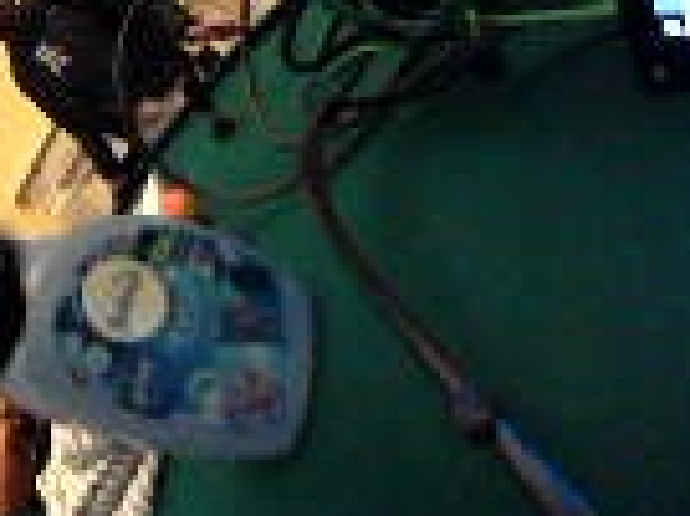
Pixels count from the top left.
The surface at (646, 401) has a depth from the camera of 8.3 cm.
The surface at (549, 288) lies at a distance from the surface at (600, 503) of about 6.8 cm.
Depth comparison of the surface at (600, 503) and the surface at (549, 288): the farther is the surface at (549, 288).
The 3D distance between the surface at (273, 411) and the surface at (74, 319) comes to 8.7 cm.
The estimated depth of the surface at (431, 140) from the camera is 19.6 cm.
